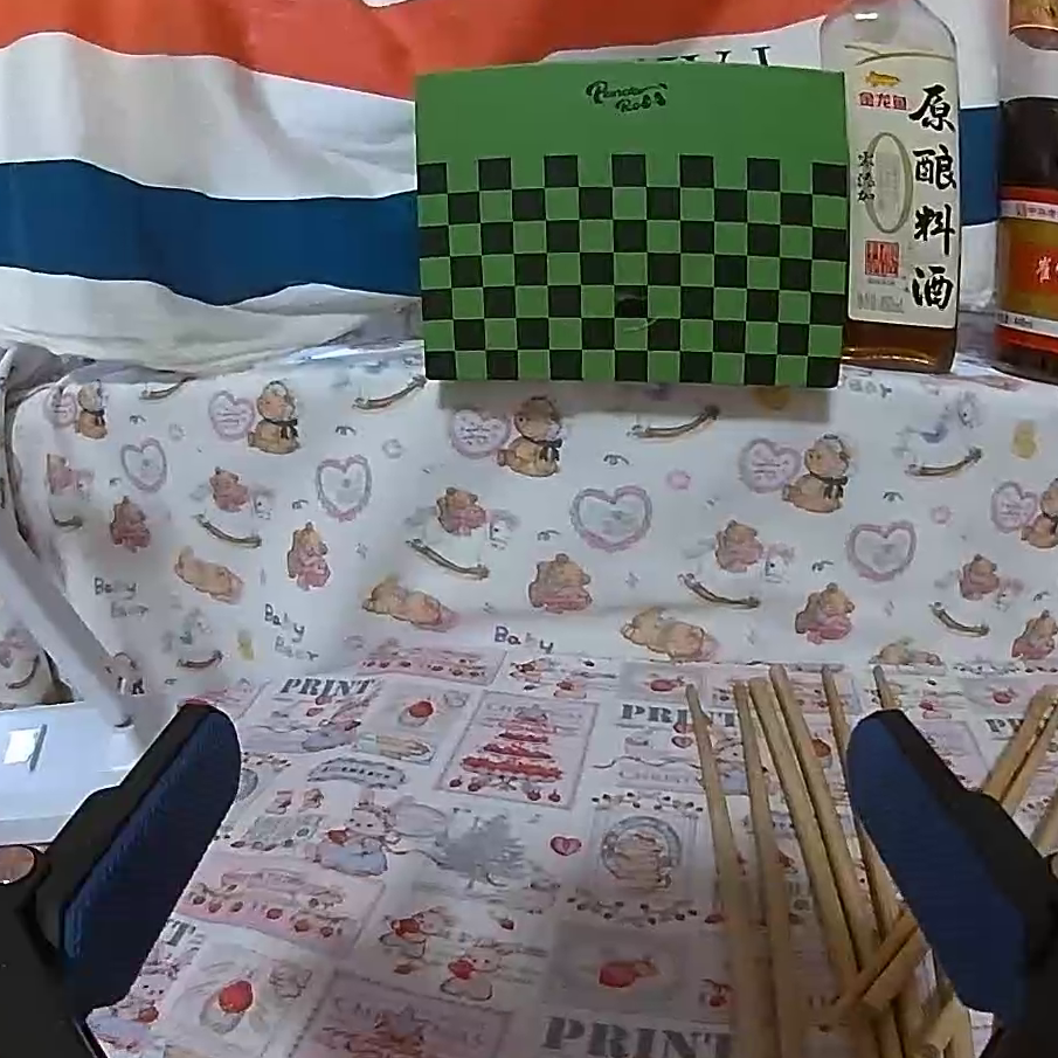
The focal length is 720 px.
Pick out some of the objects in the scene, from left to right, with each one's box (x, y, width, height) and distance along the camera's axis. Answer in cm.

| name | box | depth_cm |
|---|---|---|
| green checkered box | [415, 62, 435, 325] | 25.9 |
| wooden chopstick | [851, 690, 202, 319] | 15.6 |

